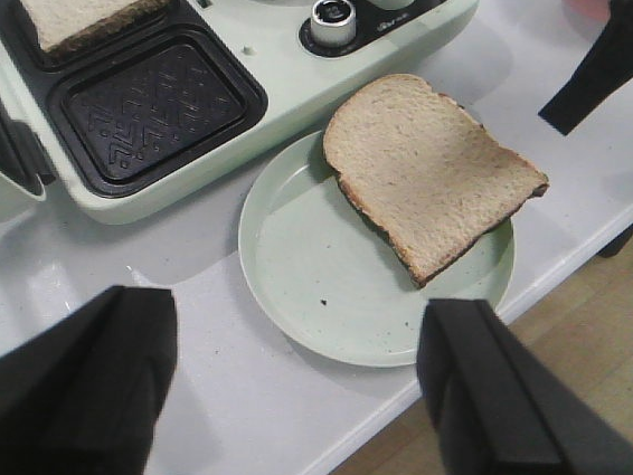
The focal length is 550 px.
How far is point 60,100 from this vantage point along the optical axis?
1.272 feet

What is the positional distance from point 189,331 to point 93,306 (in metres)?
0.28

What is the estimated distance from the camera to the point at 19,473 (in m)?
0.07

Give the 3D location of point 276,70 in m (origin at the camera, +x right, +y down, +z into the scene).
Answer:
(-0.029, -0.121, 0.392)

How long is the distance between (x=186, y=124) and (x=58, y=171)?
88mm

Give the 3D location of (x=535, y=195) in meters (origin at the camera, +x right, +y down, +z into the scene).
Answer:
(0.142, -0.028, 0.361)

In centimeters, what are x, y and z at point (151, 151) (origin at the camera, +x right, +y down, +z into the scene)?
(-11.2, -5.8, 36.6)

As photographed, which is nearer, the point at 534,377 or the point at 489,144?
the point at 534,377

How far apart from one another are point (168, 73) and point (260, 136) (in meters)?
0.09

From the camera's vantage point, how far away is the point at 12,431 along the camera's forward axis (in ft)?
0.23

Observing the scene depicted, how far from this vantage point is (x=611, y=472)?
0.226 ft

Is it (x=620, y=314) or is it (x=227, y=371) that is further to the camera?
(x=620, y=314)

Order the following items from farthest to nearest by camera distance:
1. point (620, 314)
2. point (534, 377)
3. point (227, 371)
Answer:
point (620, 314)
point (227, 371)
point (534, 377)

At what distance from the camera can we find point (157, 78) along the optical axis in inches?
15.68

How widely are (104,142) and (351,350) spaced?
21.7 centimetres

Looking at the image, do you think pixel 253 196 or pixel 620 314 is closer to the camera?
pixel 253 196

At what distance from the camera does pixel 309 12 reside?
417 millimetres

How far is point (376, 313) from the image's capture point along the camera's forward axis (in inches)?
14.29

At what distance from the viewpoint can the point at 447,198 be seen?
0.37 meters

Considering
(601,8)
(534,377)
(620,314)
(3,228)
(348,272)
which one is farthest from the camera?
(620,314)

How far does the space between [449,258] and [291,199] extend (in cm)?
12.2

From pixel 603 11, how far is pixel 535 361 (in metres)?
0.45

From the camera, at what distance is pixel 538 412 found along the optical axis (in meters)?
0.08
